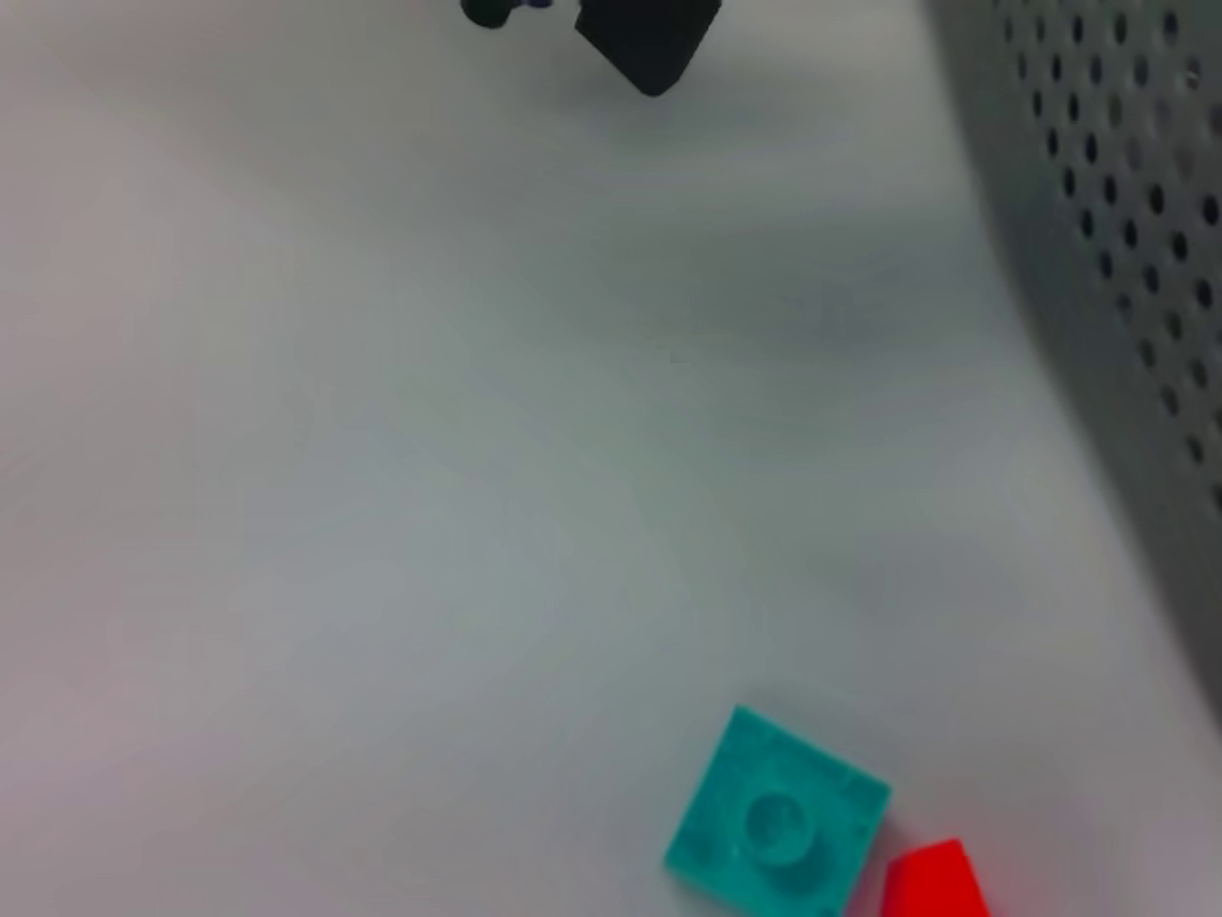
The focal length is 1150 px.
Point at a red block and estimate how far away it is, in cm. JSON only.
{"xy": [934, 885], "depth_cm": 20.5}
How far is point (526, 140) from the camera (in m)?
0.283
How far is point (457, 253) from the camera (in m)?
0.269
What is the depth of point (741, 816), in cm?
21.6
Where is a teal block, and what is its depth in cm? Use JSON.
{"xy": [778, 833], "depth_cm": 21.5}
